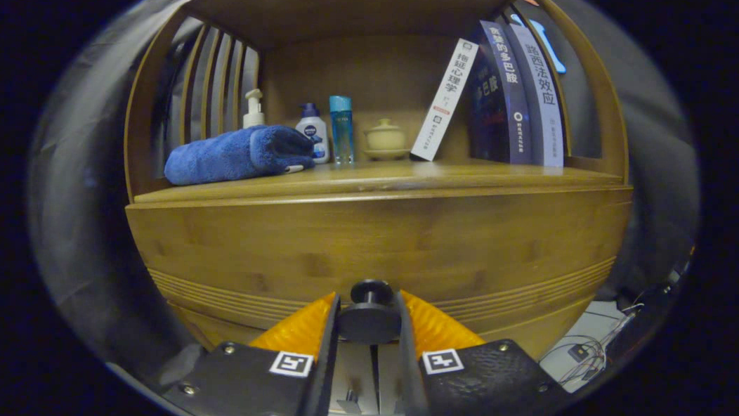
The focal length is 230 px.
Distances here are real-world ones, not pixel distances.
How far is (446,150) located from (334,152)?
9.05 inches

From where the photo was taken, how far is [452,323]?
0.321 ft

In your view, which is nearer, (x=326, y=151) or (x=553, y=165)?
(x=553, y=165)

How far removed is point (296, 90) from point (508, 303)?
1.846 feet

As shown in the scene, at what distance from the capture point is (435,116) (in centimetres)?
28.9

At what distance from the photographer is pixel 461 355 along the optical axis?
63 mm

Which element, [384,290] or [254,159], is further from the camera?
[254,159]

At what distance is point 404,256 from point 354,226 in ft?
0.131

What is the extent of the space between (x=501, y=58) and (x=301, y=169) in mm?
321

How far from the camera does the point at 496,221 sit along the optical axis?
138 mm

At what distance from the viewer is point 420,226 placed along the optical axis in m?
0.142

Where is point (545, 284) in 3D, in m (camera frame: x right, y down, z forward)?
(0.154, 0.077, 0.146)

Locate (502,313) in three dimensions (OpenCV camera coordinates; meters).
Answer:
(0.114, 0.104, 0.153)

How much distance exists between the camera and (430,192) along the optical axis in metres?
0.141

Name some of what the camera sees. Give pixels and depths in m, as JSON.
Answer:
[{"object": "drawer knob", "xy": [369, 318], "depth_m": 0.111}]

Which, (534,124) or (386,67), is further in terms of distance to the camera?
(386,67)

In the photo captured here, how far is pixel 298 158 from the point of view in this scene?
0.269 metres

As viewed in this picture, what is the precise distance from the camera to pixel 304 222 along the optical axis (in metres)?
0.146
